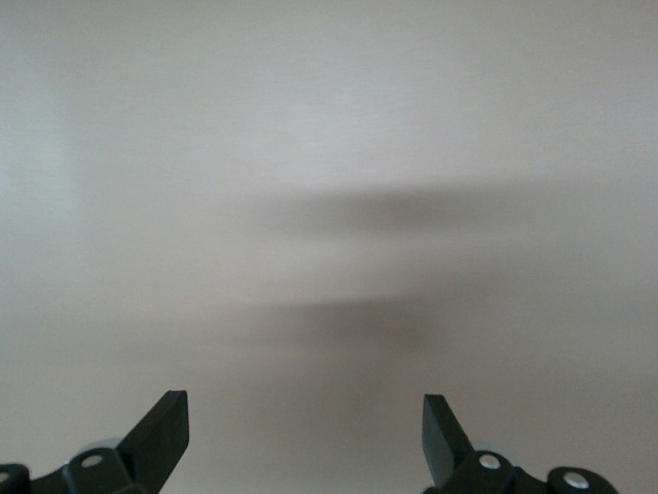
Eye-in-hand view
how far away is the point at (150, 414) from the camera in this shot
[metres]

About 0.129 metres.

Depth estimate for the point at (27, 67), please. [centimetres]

About 27.9 centimetres.

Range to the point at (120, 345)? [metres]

About 0.322 metres.

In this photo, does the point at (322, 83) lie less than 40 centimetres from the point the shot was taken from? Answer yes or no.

Yes.

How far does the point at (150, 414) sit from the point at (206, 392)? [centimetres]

About 20.9 centimetres.

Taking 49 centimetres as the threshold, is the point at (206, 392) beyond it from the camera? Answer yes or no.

No.

